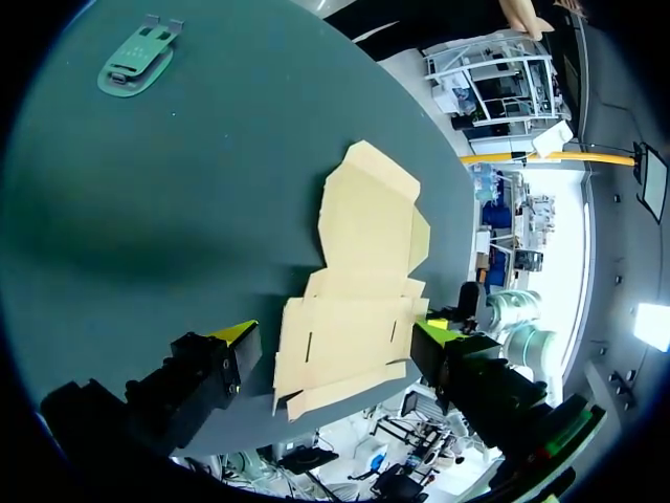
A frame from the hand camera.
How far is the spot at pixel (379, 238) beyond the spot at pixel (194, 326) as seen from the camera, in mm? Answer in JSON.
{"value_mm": 163}

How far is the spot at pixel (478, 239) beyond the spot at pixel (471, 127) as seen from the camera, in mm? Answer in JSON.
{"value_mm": 880}

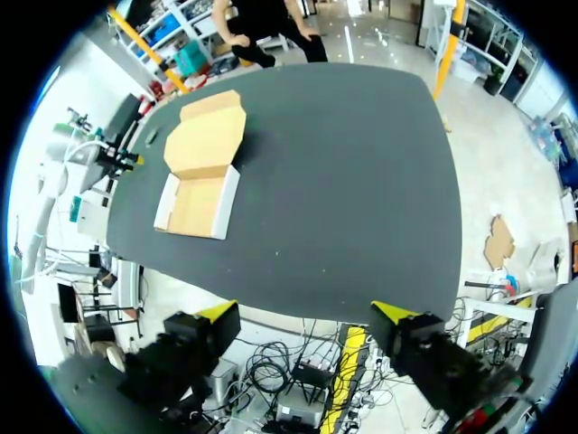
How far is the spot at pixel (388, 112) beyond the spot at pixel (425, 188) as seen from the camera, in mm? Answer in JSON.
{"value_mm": 46}

